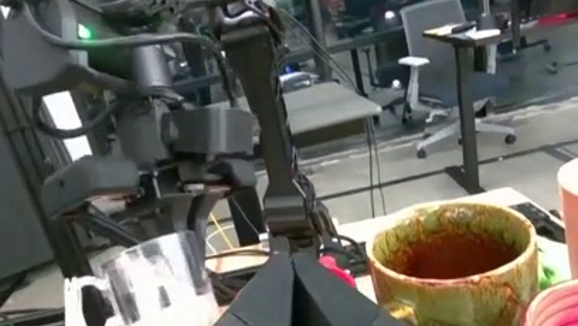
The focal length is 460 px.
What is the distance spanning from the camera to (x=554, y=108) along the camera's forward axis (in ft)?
12.572

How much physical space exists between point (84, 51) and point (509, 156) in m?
3.344

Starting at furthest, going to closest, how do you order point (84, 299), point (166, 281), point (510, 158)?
1. point (510, 158)
2. point (84, 299)
3. point (166, 281)

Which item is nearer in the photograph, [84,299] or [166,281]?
[166,281]

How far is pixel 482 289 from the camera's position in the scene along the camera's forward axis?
25.1cm

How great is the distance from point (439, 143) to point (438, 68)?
55.4 cm

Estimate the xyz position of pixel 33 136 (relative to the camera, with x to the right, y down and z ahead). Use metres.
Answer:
(-0.371, -0.039, 0.637)

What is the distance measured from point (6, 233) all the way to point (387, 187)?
2536 millimetres

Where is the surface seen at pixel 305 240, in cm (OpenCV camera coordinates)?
(2.4, 12.2, 72.1)

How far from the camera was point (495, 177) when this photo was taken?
116.22 inches

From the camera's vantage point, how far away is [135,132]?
30.2 centimetres

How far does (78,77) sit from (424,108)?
11.170 ft

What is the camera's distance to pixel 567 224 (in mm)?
317

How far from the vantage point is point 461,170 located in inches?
121.57

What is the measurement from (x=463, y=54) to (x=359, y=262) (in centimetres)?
221.5

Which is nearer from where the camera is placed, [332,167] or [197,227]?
[197,227]

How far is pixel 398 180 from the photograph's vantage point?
3.192 metres

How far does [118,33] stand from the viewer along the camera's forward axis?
297mm

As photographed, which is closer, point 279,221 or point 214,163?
point 214,163

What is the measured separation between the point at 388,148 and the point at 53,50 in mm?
3653

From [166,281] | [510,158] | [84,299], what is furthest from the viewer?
[510,158]

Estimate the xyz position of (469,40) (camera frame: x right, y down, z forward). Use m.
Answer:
(0.868, -0.590, 2.336)

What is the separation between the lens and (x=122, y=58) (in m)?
0.295
